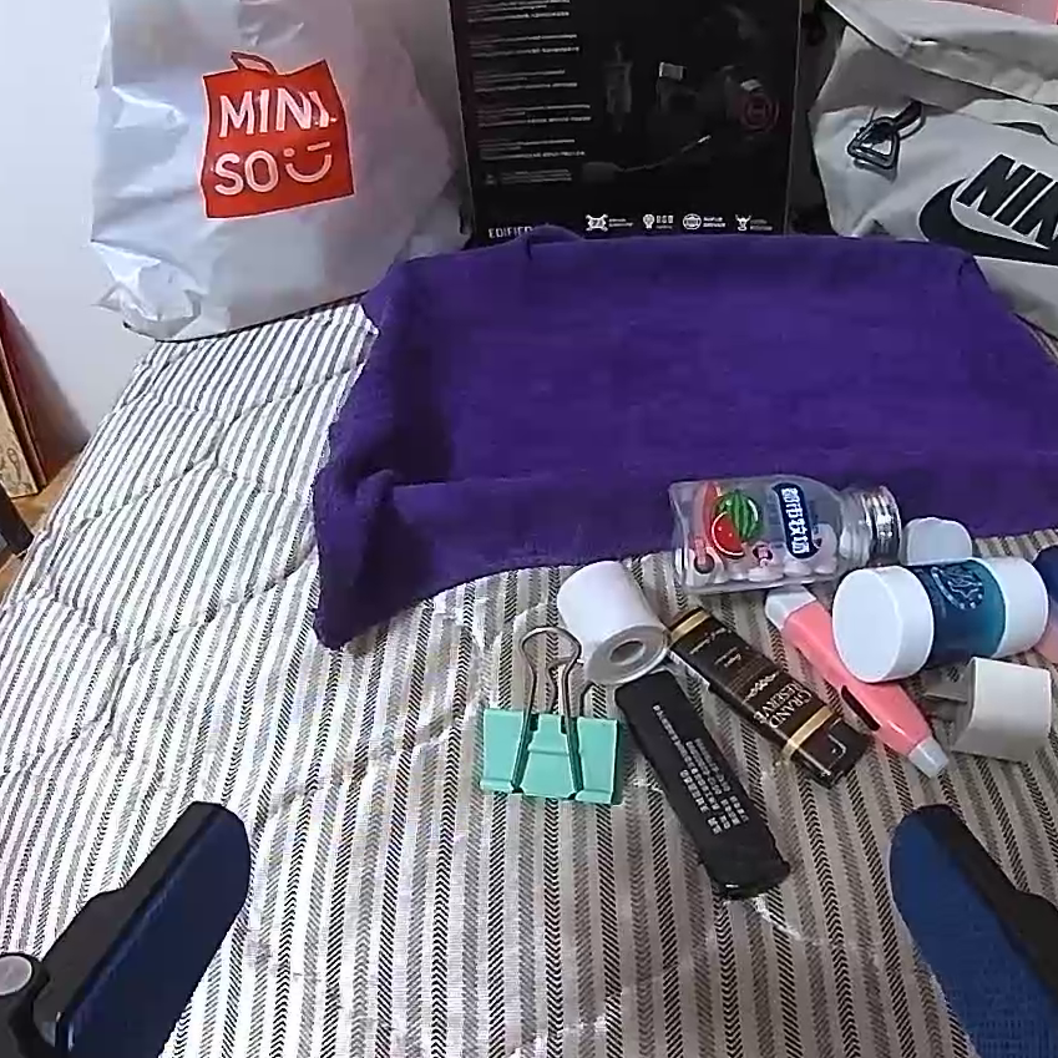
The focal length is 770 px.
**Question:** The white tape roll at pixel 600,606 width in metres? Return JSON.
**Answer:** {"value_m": 0.026}

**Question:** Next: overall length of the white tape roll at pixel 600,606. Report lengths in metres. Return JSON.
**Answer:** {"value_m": 0.040}

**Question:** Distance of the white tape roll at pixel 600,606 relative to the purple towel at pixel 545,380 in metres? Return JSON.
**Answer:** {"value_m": 0.159}

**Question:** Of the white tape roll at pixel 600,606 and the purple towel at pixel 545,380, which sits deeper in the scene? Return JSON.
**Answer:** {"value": "purple towel"}

